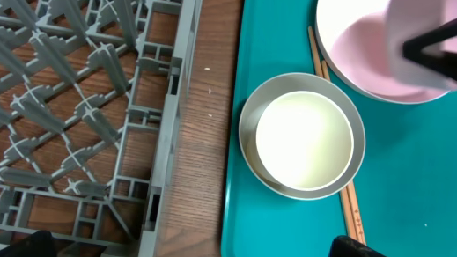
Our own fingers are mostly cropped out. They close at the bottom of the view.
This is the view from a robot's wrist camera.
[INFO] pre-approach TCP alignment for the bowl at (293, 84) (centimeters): right by 9.7, up by 0.5
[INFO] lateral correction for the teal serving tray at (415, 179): right
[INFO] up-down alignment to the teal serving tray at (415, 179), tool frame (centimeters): down by 9.9
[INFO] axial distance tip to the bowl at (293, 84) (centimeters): 20.4
